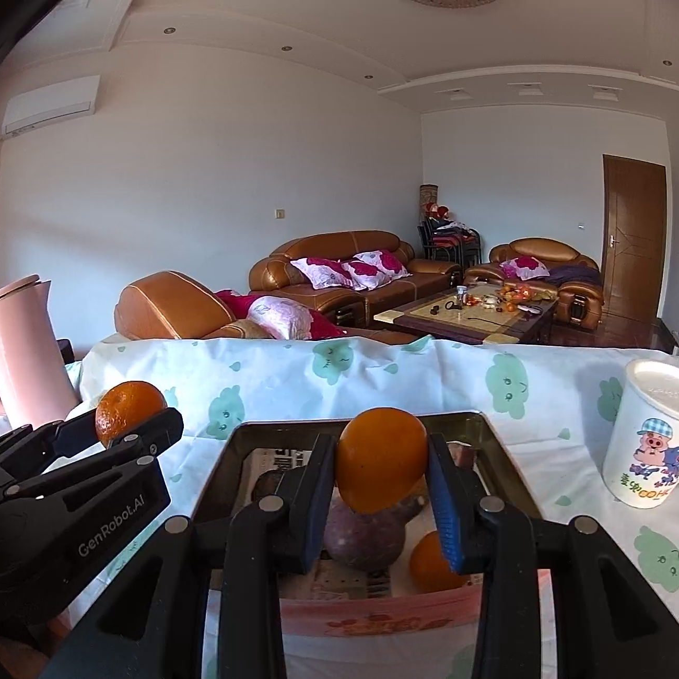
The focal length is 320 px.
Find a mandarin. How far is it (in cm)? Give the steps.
Location: (381, 451)
Opposite edges: (381, 407), (381, 510)
Size in pixels = 510 - 407 = 103 px
Actual size: about 3.7 cm
Depth = focal length * actual size / size in pixels = 320 * 3.7 / 103 = 11.5 cm
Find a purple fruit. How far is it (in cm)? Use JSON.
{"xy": [366, 543], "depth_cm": 14.7}
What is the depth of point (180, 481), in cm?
22.9
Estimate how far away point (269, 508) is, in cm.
7.2
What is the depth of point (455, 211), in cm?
414.5
